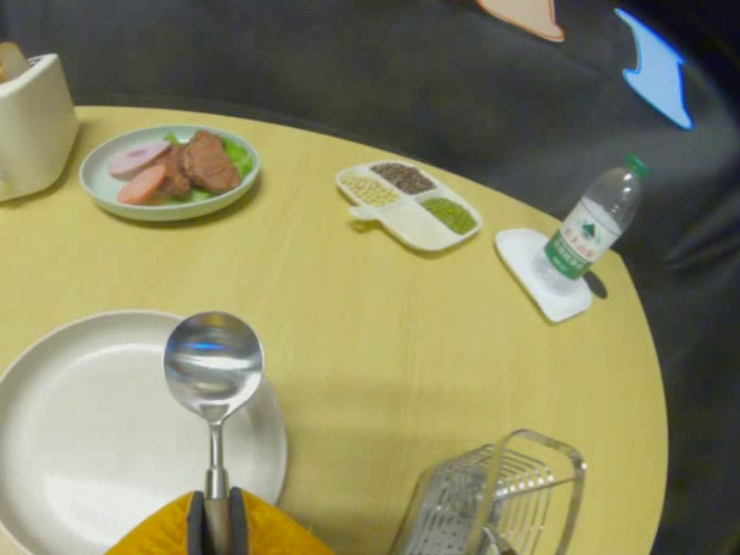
Operator: How much more distant than the spot at pixel (62,466) is the spot at pixel (96,184)?
Robot: 8.2 in.
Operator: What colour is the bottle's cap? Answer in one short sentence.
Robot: The bottle's cap is green.
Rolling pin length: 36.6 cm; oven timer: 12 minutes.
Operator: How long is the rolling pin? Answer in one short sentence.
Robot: The rolling pin is 36.6 cm long.
Operator: Distance, the spoon located at (213,368) to the plate located at (68,443)?
Robot: 6.0 in.
Operator: Could you estimate how far the spot at pixel (143,304) is from the camera?
Robot: 11.8 in.
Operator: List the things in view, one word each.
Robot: Spoon, plates, food, bottle, basket, table
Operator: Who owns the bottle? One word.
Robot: Unknown
Operator: From where the camera is, is the spoon located at (213,368) the more distant one compared to the plate located at (68,443)?
Robot: No.
